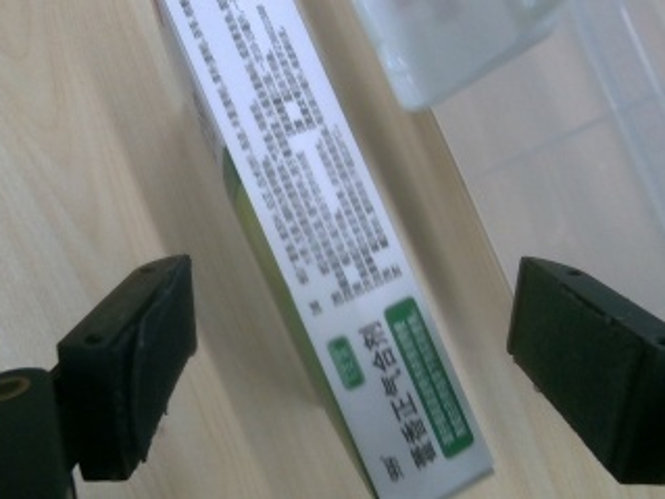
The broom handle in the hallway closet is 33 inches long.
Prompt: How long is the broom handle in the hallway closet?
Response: 33 inches

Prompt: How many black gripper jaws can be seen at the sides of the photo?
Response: There are two black gripper jaws.

Prompt: Which one's further back, pixel [653, 383] or pixel [163, 245]? Reply in plain English.
Response: Farther: pixel [163, 245]

Prompt: Give me the range from the camera to pixel [613, 236]. Give it in centimetres. Reply in plain English.
Response: Its depth is about 22.8 centimeters.

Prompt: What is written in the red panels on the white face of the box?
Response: The panels are green, not red.

Prompt: Check which of pixel [82, 36] and the carton @ [326, 241] is farther from the camera. Reply in plain English.
Response: I'd go with pixel [82, 36].

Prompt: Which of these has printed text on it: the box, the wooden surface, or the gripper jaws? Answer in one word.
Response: Box

